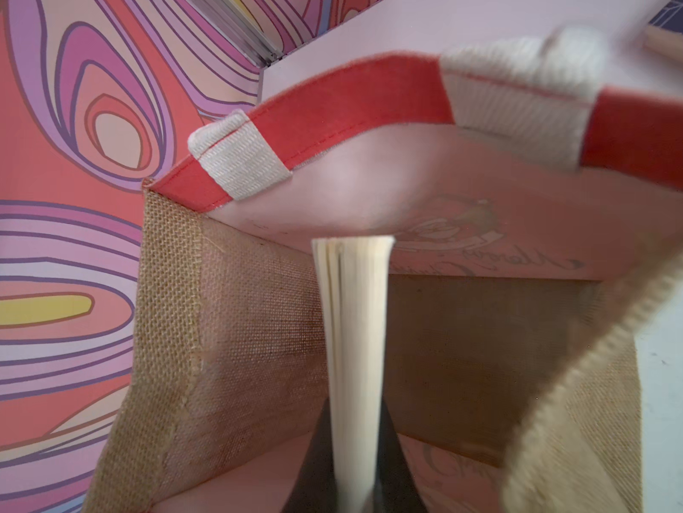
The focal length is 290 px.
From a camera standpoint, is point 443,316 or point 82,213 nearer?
point 443,316

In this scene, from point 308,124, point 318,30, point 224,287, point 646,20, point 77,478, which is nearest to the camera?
point 308,124

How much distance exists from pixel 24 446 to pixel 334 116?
42.1 cm

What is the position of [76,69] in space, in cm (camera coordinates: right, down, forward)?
(-30.9, -20.4, 33.9)

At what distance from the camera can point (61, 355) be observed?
0.317 metres

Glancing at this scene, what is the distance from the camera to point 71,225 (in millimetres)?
329

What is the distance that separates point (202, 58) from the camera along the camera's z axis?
472mm

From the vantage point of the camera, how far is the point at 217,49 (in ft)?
1.617

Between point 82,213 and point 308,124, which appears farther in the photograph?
point 82,213

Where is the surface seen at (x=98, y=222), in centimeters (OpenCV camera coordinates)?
(-29.0, -3.9, 34.9)

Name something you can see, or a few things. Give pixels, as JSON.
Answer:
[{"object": "book", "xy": [352, 311]}]

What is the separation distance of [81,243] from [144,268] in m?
0.273

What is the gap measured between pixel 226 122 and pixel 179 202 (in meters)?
0.060

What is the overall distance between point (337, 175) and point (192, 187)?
0.257 feet

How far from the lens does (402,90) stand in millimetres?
95

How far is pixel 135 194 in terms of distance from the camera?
15.08 inches

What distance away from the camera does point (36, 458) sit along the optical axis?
0.978 ft

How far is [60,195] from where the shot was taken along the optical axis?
1.061 ft
